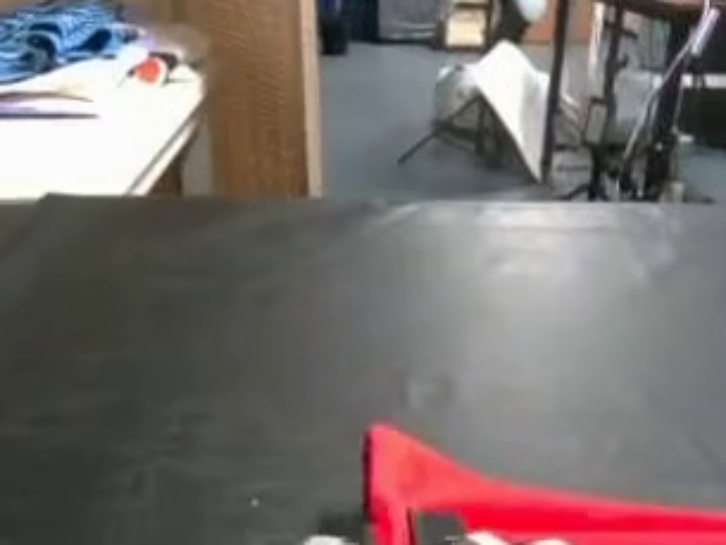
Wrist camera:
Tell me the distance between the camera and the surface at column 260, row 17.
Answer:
38.3 in
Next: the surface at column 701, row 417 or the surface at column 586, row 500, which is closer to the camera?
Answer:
the surface at column 586, row 500
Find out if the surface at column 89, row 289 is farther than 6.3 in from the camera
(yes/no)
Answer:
yes
